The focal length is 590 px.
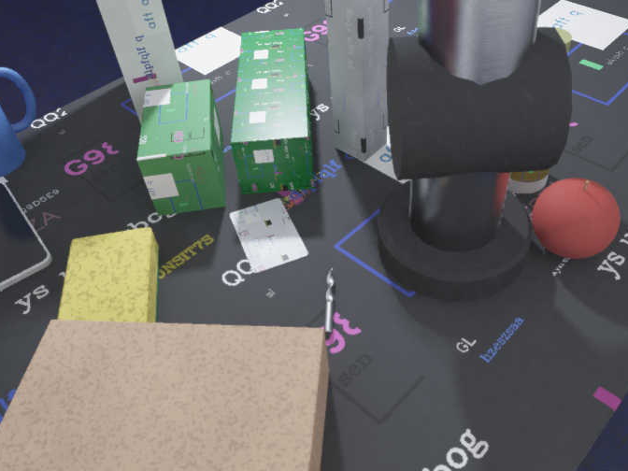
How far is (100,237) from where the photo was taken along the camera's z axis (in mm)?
546

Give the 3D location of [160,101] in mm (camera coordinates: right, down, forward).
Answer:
(-158, -138, 617)

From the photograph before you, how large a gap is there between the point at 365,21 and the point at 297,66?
0.471ft

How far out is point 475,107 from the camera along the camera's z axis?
386 mm

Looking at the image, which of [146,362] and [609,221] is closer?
[146,362]

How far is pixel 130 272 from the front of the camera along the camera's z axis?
51.4cm

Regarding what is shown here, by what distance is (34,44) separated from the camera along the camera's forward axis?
7.842 feet

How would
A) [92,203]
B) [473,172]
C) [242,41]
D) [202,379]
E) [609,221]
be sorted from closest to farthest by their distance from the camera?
1. [202,379]
2. [473,172]
3. [609,221]
4. [92,203]
5. [242,41]

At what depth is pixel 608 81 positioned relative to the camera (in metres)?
0.708

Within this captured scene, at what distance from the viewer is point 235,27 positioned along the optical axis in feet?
2.853

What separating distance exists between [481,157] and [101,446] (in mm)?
314

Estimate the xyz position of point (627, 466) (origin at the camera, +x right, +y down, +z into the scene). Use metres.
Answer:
(0.588, 0.434, 1.084)

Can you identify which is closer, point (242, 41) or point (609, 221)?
point (609, 221)

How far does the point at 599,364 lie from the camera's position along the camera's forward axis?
452mm

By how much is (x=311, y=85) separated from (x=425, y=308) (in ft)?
1.207

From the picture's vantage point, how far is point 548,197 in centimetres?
50.3

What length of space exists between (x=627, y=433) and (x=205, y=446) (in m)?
1.047
